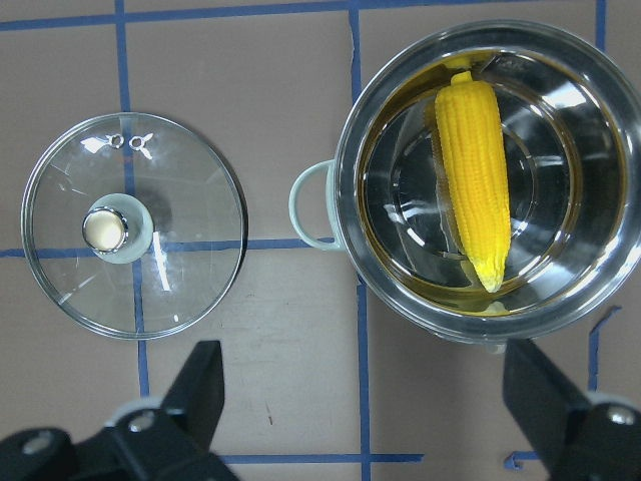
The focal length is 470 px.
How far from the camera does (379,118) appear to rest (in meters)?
0.36

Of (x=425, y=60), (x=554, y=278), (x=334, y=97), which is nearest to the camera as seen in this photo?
(x=425, y=60)

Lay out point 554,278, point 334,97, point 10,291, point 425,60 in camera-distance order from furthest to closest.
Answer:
point 10,291 > point 334,97 > point 554,278 > point 425,60

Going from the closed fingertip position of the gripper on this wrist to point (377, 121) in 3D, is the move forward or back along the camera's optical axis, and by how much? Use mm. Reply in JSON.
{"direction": "forward", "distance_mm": 207}

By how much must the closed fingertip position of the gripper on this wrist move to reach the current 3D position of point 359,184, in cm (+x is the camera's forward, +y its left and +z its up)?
(20.1, -1.2, 8.0)

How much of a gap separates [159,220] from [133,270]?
0.06 metres

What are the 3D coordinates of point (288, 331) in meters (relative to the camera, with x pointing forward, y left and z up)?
(0.496, 0.042, -0.098)

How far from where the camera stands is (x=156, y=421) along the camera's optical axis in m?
0.10

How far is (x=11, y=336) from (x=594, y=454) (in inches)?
23.01

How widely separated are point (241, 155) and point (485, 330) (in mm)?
288

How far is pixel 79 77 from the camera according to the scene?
482mm

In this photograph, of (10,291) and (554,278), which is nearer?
(554,278)

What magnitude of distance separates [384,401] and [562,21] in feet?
1.39

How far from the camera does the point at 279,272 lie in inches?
19.33

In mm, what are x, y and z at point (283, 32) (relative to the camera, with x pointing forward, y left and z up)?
(469, 45, 207)

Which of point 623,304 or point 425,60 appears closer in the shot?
point 425,60

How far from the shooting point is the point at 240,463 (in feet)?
1.68

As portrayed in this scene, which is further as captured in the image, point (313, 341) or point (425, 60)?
point (313, 341)

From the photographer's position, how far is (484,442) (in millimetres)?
497

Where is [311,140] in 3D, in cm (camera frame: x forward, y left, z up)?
(47.7, 1.7, 10.0)

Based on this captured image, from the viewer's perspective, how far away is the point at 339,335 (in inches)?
19.46

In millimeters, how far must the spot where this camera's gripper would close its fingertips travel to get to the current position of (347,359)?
349

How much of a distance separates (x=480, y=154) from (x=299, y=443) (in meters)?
0.35

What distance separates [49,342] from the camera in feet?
1.67

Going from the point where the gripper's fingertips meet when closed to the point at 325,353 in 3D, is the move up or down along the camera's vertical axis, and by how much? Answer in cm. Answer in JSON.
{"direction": "down", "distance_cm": 8.2}

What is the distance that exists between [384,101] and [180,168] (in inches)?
9.38

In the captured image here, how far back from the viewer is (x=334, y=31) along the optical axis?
1.530 ft
